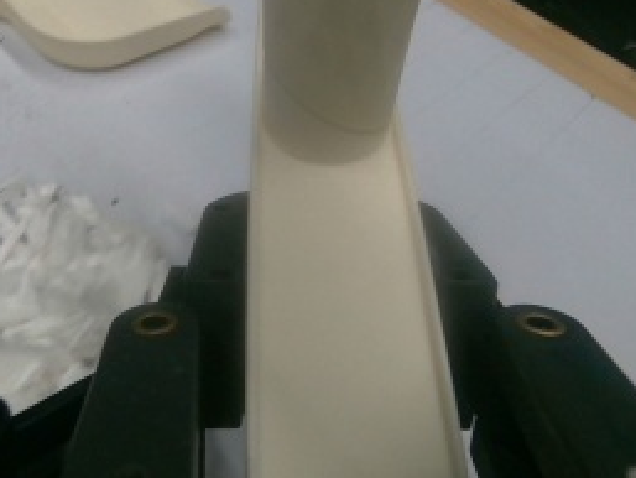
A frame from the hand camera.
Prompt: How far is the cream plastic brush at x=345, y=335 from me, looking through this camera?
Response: Around 3.1 in

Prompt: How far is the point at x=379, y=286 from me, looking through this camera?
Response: Around 3.3 in

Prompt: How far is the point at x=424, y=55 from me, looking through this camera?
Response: Around 13.0 in

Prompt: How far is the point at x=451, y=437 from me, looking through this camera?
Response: Around 2.8 in

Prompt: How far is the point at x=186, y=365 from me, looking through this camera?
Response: Around 2.5 in

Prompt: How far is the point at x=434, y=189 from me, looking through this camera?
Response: Around 10.3 in

